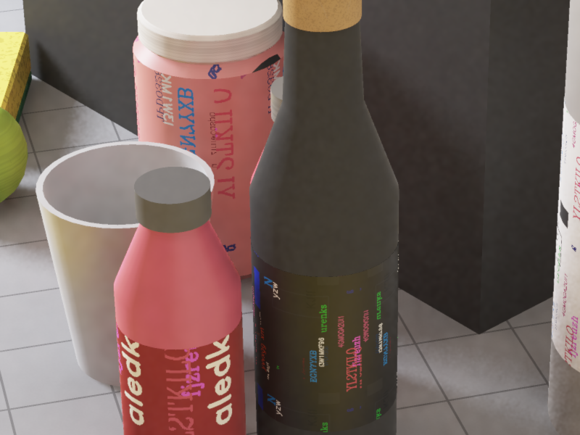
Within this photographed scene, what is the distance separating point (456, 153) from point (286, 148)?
168mm

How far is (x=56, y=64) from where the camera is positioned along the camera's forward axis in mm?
1214

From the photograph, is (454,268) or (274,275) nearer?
(274,275)

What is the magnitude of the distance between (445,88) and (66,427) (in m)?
0.230

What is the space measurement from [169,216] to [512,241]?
0.231m

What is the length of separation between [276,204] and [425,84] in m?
0.169

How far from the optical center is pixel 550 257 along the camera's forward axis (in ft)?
3.299

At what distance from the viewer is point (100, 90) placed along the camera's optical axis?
118.6 centimetres

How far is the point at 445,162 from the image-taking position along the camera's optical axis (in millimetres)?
966

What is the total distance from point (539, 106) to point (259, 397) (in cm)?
19.7

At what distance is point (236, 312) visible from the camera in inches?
32.88

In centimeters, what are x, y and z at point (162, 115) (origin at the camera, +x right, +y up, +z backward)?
(-6.0, 4.8, -99.1)

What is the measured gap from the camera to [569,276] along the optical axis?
879 mm

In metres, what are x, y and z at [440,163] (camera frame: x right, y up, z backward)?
(0.070, 0.025, -0.970)

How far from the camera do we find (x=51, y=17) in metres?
1.201

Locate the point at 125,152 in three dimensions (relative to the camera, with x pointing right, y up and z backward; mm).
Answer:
(-77, 30, -970)

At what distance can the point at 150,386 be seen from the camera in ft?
2.744

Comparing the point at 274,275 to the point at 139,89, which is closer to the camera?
the point at 274,275

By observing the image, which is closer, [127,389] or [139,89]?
[127,389]

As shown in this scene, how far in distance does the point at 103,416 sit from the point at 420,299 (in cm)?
17.5

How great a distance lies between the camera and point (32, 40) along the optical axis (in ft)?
4.026
